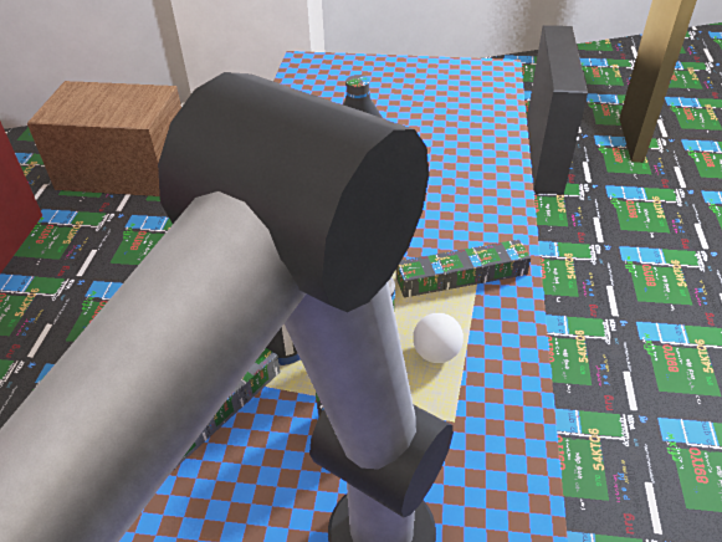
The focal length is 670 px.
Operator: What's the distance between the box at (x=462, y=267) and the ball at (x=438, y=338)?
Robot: 6.5 inches
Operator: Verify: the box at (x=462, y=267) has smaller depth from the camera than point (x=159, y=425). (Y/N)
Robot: N
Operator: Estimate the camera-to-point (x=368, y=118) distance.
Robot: 11.5 inches
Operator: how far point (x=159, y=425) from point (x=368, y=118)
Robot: 6.1 inches
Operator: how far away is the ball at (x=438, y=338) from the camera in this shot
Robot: 34.0 inches
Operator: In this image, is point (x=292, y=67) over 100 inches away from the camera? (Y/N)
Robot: N
